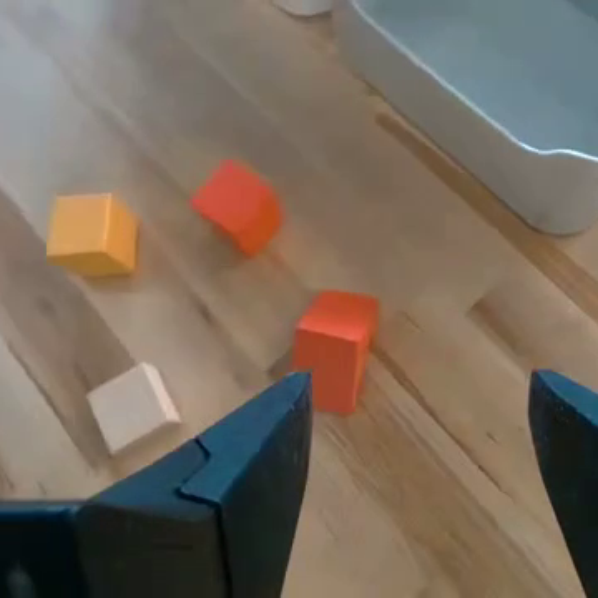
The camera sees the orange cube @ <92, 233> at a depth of 25.2 cm.
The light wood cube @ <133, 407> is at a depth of 24.3 cm.
